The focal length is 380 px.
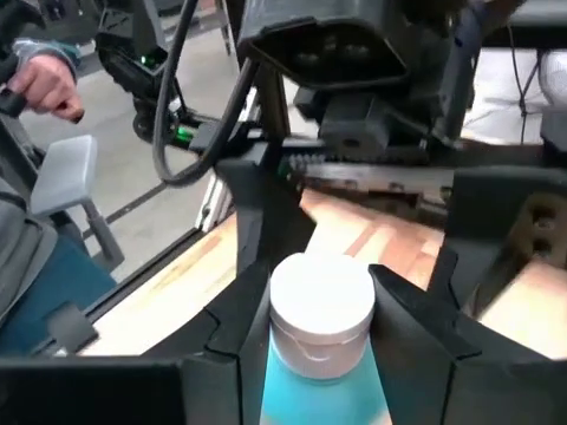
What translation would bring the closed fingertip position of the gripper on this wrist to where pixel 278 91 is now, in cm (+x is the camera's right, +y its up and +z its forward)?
(-1.3, 7.1, 5.4)

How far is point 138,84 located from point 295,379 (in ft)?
1.682

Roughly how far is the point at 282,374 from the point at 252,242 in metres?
0.082

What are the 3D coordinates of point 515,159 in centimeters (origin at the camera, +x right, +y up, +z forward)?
(7.4, 1.7, 12.2)

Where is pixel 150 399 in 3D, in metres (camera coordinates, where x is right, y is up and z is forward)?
(-0.012, -0.017, 0.035)

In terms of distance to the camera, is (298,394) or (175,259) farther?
(175,259)

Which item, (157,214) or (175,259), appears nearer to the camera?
(175,259)

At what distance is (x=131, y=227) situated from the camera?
1.614m

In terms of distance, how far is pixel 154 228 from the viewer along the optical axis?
158.1 cm

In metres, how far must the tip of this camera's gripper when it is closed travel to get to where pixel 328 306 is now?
0.018

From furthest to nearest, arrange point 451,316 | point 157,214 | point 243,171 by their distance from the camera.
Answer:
point 157,214, point 243,171, point 451,316

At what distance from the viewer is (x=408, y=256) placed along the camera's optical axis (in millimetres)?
306

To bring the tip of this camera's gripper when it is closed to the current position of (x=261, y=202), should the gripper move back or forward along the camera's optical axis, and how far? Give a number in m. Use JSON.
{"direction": "forward", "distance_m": 0.071}

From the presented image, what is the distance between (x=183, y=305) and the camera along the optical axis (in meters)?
0.299

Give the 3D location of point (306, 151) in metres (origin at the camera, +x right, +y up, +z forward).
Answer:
(0.011, 0.028, 0.175)

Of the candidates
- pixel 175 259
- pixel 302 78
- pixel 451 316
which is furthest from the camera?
pixel 175 259

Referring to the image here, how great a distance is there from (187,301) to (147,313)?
32 mm

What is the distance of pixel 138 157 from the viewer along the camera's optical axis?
208.0cm

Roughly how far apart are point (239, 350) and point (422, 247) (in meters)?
0.278

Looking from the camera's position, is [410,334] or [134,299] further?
[134,299]

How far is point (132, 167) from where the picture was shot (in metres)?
2.017

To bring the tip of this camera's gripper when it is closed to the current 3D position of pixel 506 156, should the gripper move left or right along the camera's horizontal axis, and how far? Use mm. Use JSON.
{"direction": "right", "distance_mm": 62}

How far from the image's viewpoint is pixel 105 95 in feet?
9.842

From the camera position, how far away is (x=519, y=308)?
0.256m

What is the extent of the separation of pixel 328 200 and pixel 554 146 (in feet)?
0.872

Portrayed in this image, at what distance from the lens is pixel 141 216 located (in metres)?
1.665
